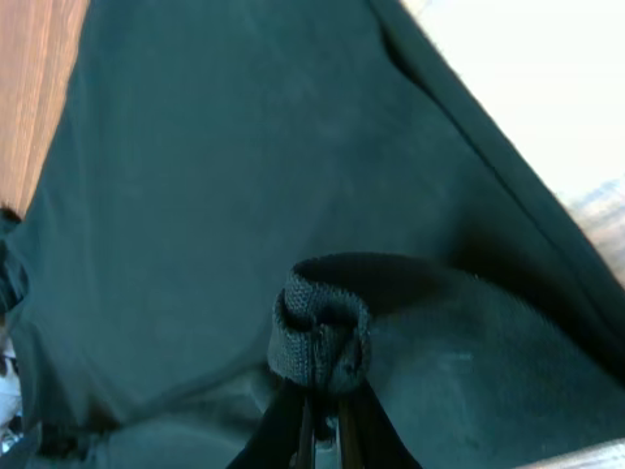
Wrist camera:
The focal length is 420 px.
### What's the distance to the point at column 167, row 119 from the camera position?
23 centimeters

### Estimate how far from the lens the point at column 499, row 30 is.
12 centimeters

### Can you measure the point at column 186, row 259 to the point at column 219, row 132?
9 centimeters

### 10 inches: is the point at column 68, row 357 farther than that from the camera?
yes

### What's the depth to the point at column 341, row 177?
17 centimeters

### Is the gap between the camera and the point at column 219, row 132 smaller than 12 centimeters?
no

